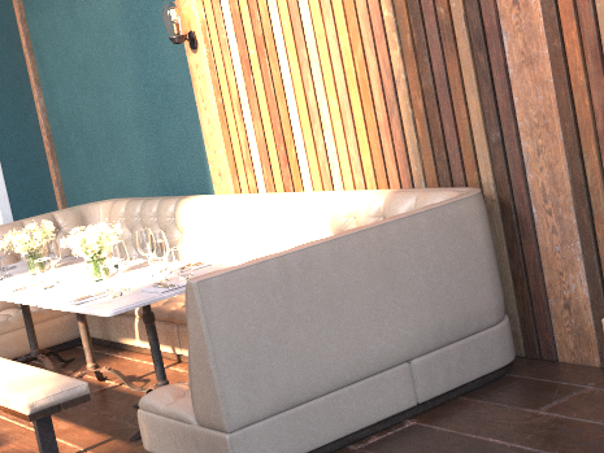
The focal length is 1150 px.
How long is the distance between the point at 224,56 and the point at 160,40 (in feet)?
2.85

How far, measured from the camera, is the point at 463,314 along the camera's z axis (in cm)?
512

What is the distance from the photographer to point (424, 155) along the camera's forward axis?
5.76 m

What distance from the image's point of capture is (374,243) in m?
4.84

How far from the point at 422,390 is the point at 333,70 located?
1996mm

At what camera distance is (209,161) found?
7456 mm

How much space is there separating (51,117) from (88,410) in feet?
13.0

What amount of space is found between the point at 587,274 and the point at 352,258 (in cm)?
110

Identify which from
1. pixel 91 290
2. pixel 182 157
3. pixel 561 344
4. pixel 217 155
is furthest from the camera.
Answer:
pixel 182 157

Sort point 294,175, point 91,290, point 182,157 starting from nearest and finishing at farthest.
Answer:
point 91,290, point 294,175, point 182,157

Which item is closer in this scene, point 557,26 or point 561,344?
point 557,26

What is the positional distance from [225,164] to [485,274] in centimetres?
255

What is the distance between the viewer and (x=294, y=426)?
4592 mm

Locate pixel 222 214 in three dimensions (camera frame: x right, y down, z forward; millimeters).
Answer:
(-486, -72, 7026)

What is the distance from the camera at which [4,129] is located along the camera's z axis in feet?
30.6

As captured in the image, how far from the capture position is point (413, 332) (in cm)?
495

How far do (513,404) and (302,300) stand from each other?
104 cm

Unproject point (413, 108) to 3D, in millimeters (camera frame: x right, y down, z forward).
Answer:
(555, -589, 5736)

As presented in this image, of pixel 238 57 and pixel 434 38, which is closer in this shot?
pixel 434 38

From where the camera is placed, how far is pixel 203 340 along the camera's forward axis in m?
4.39

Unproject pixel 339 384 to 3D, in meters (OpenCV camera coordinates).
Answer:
(0.15, 0.65, 4.73)

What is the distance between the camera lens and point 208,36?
7083 millimetres

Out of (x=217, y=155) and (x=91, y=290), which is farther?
(x=217, y=155)
